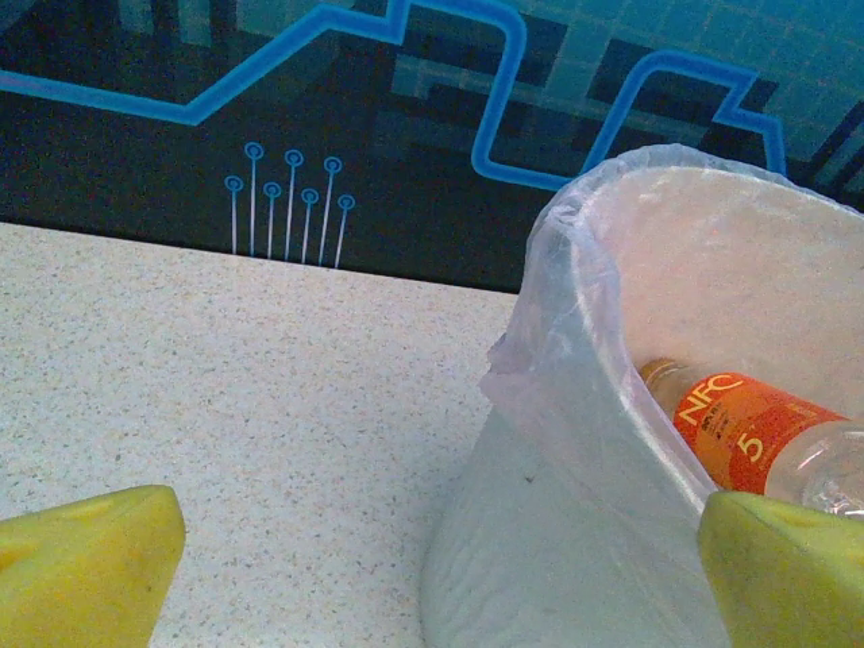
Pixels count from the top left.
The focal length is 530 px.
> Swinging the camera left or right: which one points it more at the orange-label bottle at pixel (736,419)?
right
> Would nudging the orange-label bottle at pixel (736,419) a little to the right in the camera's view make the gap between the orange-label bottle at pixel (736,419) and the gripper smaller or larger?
larger
